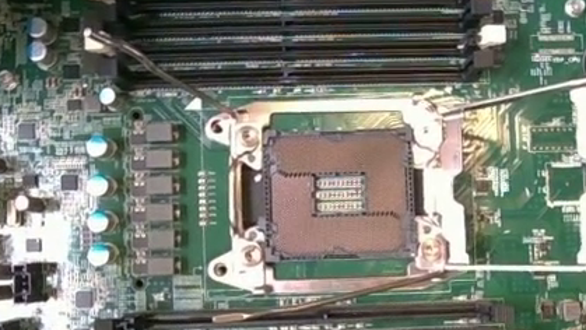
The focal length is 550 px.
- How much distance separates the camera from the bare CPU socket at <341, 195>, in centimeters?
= 22.0
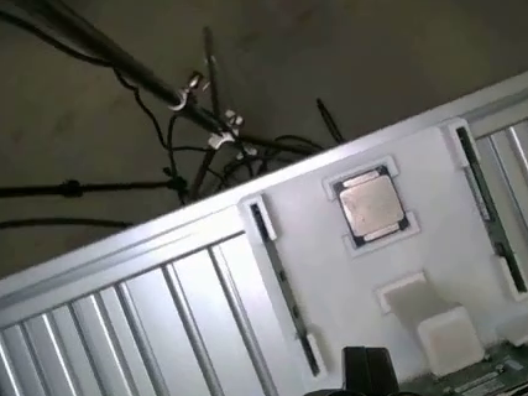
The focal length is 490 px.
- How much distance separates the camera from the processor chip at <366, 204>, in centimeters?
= 37.2
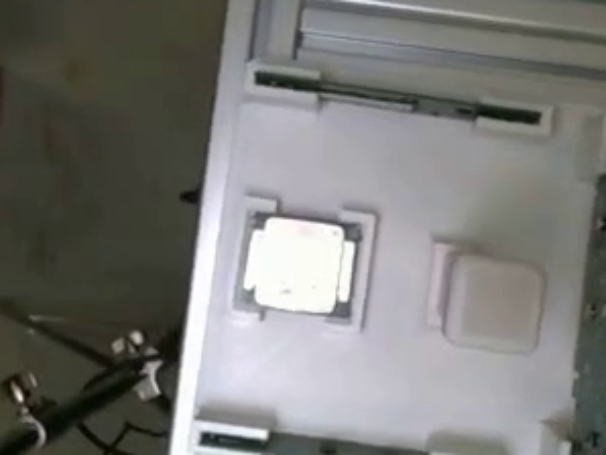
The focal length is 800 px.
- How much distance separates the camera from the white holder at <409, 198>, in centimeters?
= 38.7
